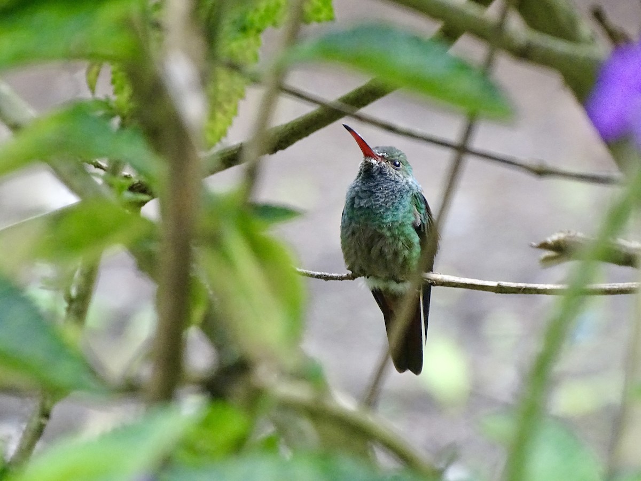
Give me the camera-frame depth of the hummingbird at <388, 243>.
approx. 42.2 centimeters
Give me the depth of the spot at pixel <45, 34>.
approx. 16.4 centimeters
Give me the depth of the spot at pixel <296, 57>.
approx. 16.2 centimeters
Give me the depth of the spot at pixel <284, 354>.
approx. 16.7 centimeters
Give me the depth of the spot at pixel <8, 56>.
approx. 16.4 centimeters
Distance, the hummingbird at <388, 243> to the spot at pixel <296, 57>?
approx. 26.3 centimeters
